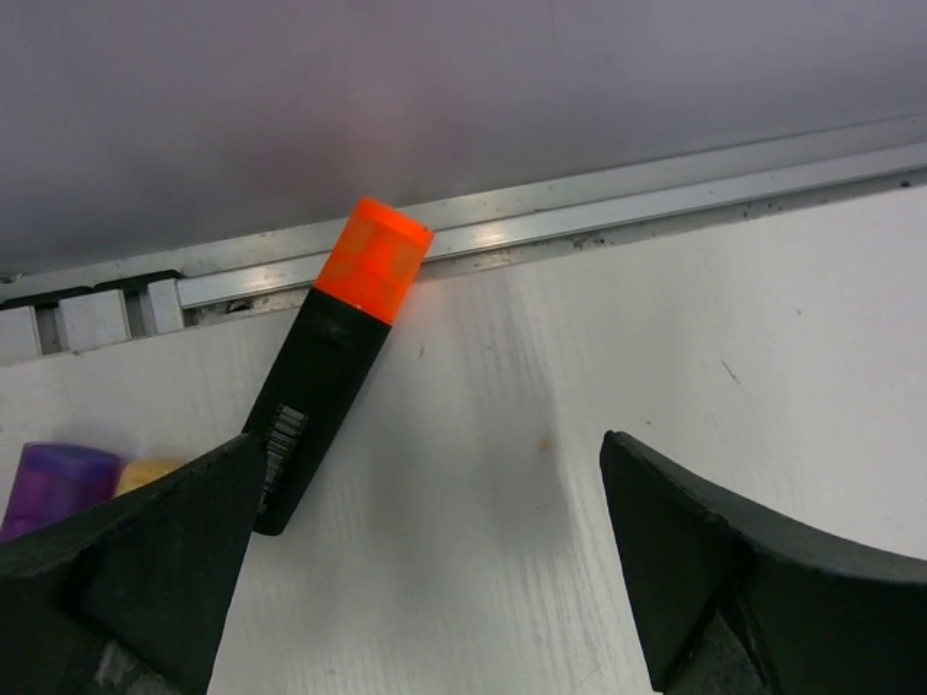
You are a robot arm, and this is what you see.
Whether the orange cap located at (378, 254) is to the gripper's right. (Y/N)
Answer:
N.
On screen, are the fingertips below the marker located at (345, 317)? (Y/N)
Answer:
Y.
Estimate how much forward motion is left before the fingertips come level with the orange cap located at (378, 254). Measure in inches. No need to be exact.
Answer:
2 in.
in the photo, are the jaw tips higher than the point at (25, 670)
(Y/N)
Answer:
Y.
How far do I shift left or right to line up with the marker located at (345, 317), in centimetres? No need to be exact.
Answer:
Left by 3 cm.
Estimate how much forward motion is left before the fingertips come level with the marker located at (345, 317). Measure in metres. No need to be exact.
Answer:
0.04 m.
